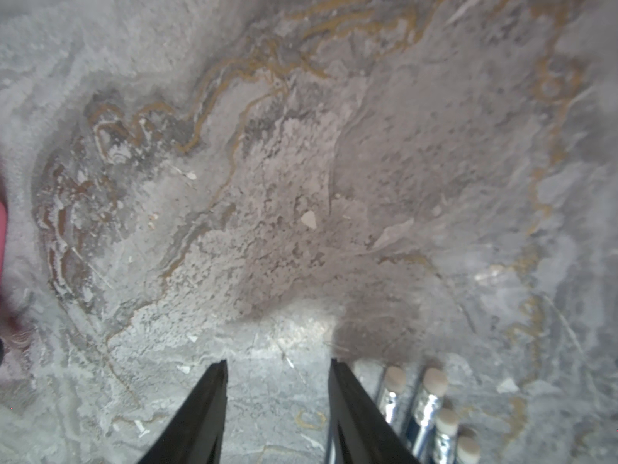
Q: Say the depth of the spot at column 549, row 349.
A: 3.6 in
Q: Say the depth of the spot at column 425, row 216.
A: 3.3 in
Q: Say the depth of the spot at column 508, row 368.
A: 3.7 in
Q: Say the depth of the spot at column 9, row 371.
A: 5.8 in
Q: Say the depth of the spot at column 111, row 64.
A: 3.3 in
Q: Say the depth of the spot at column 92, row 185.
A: 3.9 in
